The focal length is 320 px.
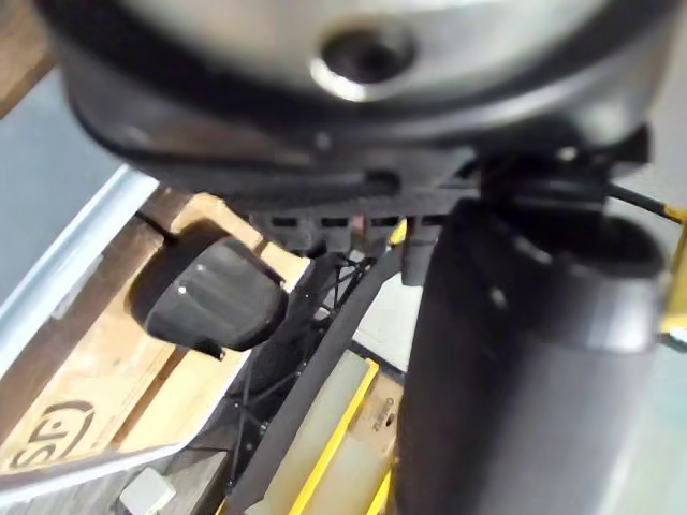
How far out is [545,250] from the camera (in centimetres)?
4.3

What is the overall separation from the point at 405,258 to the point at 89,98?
90mm

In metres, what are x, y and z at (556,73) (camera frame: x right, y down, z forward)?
(0.025, -0.026, 0.041)

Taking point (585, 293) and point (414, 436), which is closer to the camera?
point (585, 293)

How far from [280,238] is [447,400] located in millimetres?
70

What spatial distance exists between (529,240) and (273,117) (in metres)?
0.04

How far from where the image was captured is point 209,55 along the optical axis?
4.2cm

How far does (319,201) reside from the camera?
2.67 inches

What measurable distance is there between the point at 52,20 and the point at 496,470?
0.09 meters

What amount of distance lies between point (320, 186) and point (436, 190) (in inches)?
0.87

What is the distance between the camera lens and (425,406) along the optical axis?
0.06 metres

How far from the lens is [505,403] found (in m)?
0.05

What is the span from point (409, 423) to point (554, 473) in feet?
0.09

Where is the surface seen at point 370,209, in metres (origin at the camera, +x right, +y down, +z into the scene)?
(0.003, -0.016, 0.078)

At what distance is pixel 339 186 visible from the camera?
58 mm

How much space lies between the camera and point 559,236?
0.149ft

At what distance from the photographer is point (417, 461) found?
0.208 feet

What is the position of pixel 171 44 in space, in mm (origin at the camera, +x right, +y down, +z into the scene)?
(-24, -30, 41)

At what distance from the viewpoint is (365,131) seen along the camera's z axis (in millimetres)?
47
